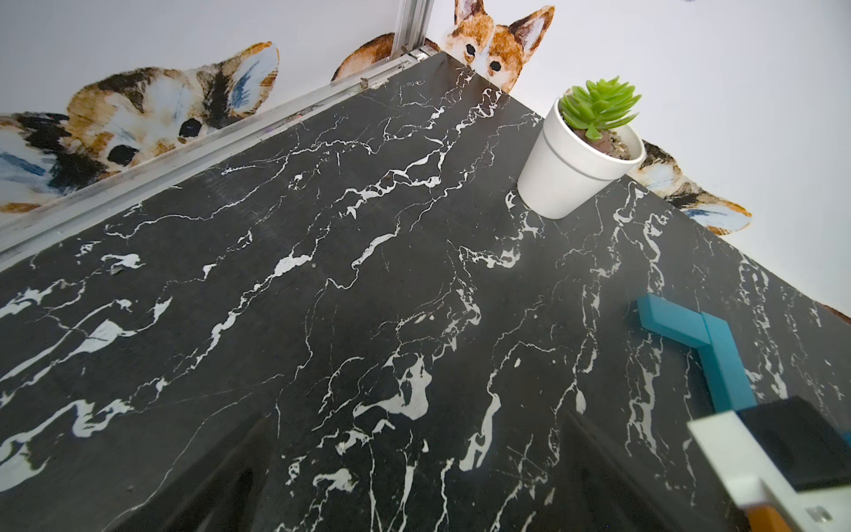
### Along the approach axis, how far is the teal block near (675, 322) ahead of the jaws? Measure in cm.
Roughly 15.8 centimetres

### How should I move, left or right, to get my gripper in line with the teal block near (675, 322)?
Right

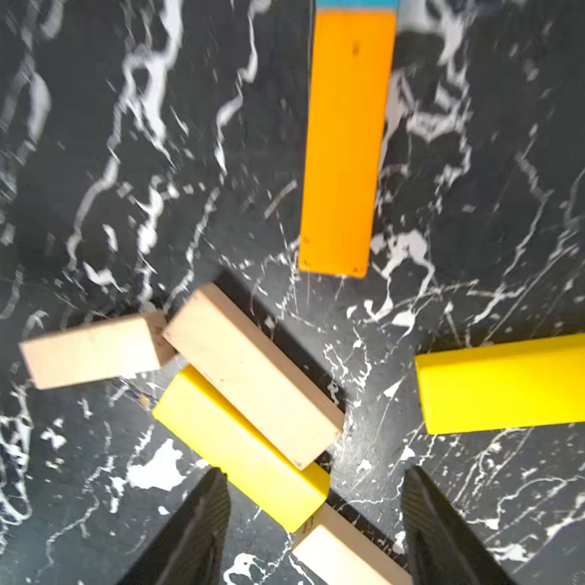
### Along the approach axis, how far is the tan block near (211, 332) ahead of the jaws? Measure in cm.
Roughly 6.2 centimetres

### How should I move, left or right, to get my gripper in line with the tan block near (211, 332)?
Left

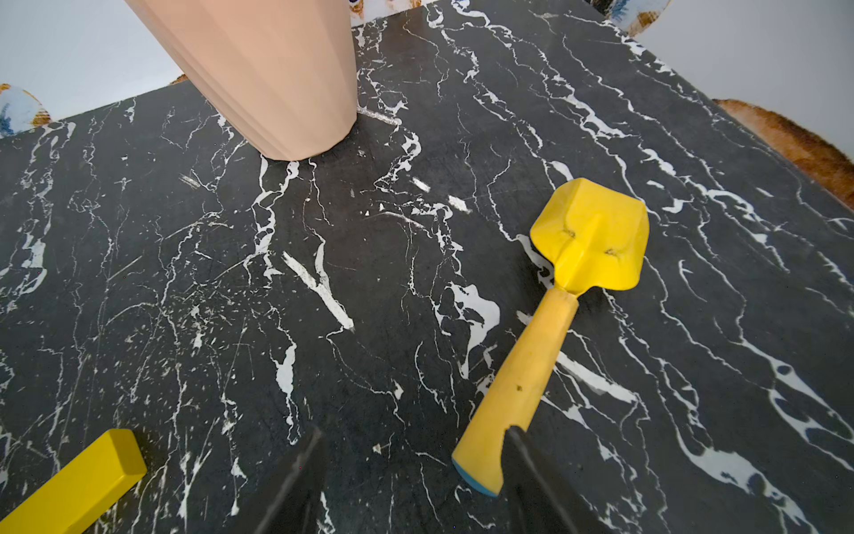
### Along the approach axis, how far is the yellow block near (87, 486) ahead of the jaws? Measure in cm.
Roughly 2.8 centimetres

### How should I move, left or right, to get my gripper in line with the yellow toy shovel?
Right

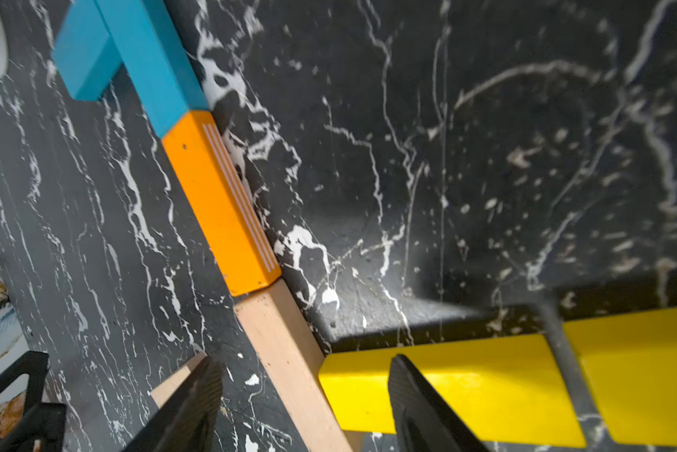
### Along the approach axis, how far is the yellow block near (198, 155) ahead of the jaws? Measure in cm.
Roughly 6.3 centimetres

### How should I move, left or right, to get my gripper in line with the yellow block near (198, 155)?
Left

